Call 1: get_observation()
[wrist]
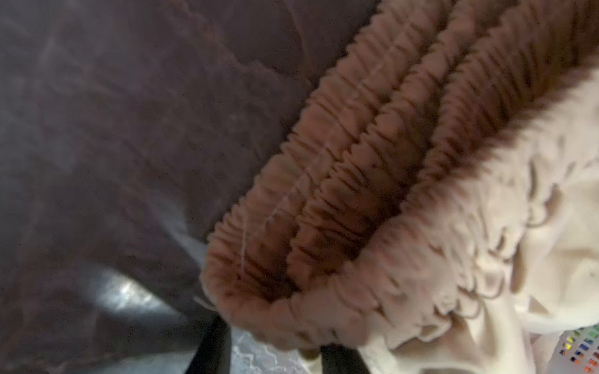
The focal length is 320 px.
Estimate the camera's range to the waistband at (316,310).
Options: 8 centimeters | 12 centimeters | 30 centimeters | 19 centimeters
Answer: 8 centimeters
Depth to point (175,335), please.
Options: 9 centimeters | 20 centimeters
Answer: 9 centimeters
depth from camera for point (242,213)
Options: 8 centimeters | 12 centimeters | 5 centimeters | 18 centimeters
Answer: 8 centimeters
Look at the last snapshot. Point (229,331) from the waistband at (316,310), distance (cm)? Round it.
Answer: 3 centimeters.
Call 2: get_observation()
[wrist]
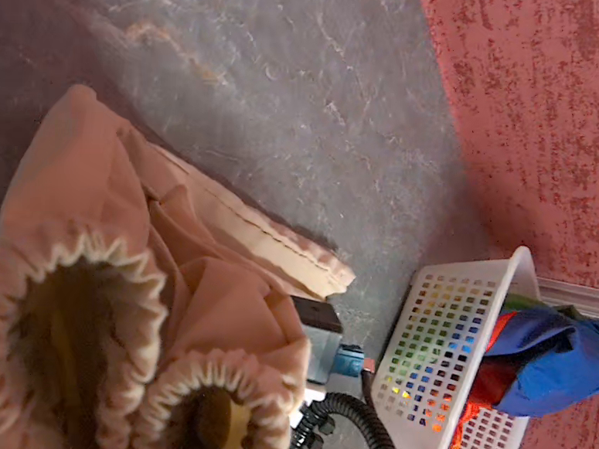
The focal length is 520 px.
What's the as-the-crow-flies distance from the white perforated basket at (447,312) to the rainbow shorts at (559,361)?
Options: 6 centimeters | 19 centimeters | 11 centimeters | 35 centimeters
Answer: 11 centimeters
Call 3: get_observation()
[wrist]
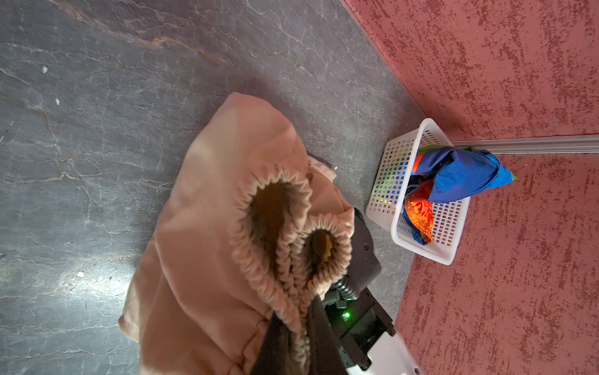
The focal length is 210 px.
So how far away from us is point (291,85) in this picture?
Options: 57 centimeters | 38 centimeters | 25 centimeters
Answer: 38 centimeters
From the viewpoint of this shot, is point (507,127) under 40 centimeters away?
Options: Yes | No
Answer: No
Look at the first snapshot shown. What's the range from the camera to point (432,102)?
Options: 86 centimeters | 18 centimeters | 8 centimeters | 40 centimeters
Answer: 8 centimeters
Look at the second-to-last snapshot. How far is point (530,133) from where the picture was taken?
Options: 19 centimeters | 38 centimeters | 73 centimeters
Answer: 73 centimeters
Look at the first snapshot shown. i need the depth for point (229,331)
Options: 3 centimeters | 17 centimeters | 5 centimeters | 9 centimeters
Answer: 9 centimeters
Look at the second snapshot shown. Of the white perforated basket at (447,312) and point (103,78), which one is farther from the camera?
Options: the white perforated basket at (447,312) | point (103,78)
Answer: the white perforated basket at (447,312)
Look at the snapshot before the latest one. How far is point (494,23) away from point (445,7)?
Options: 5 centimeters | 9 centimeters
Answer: 5 centimeters
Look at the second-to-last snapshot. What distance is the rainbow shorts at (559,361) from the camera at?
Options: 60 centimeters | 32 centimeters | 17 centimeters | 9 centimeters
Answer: 60 centimeters
